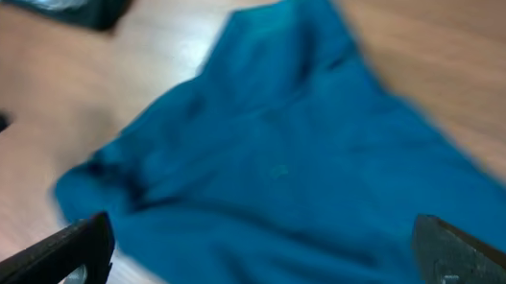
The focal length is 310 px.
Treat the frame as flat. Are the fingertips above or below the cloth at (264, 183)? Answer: below
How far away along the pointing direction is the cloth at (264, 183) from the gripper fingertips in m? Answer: 0.219 meters
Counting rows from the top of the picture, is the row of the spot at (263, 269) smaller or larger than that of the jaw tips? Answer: larger
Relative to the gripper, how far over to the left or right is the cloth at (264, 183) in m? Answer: 0.006 meters to the left
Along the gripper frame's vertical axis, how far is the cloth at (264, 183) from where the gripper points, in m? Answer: 0.149 meters down
